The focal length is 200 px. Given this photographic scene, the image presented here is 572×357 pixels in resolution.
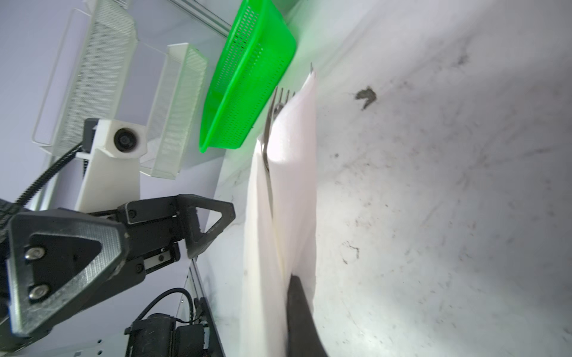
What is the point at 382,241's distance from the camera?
0.185 meters

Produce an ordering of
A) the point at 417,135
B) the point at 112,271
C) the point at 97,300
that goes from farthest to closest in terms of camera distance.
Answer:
1. the point at 417,135
2. the point at 97,300
3. the point at 112,271

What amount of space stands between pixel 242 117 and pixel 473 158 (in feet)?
1.399

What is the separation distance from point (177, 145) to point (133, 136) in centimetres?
35.7

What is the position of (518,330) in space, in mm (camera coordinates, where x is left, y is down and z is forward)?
(-132, 83, 112)

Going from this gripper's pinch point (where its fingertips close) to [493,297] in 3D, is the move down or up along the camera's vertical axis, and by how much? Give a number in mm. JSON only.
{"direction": "down", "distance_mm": 21}

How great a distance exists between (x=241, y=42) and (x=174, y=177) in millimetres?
398

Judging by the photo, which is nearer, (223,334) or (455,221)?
(455,221)

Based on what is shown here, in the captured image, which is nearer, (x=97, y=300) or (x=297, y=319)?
(x=297, y=319)

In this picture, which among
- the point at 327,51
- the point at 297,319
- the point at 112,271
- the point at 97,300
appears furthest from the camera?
the point at 327,51

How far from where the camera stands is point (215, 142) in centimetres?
50.9

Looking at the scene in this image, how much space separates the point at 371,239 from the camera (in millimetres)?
194

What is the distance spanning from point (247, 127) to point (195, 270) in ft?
1.527

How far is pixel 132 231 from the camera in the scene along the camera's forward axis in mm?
183

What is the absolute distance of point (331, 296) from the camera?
21.5cm

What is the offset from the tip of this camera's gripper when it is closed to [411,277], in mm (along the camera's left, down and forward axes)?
(-103, 27, 65)

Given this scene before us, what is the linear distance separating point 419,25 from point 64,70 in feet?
2.420

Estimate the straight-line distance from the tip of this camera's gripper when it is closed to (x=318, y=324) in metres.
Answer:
0.168

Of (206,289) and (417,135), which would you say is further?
(206,289)

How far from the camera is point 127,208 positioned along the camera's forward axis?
0.181m

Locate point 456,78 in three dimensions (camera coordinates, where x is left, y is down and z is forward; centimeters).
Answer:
(-14.4, -7.3, 16.6)

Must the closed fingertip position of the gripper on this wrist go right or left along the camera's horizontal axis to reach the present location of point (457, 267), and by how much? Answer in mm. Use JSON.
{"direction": "right", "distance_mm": 122}

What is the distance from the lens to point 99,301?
0.146m

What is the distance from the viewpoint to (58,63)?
1.588 feet

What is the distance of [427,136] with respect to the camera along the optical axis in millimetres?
174

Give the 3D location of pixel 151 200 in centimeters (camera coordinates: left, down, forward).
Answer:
(13.1, 2.6, 20.1)

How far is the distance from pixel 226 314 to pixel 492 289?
0.415m
